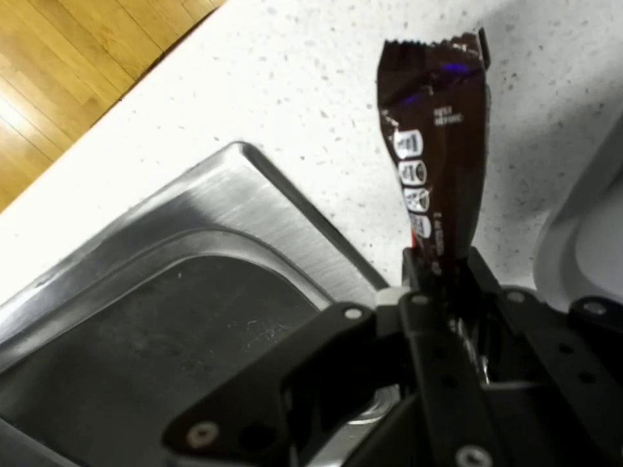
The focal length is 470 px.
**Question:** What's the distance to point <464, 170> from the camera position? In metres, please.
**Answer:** Point <464, 170> sits about 0.127 m away.

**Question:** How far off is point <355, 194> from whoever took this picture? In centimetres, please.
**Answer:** The depth is 21.9 cm.

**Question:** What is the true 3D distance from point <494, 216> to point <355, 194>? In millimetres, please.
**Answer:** About 65 mm.

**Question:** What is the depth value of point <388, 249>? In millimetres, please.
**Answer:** Estimated at 234 mm.

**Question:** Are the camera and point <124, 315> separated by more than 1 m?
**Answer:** no

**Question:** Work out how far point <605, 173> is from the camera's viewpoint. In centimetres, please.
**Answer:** The depth is 16.7 cm.

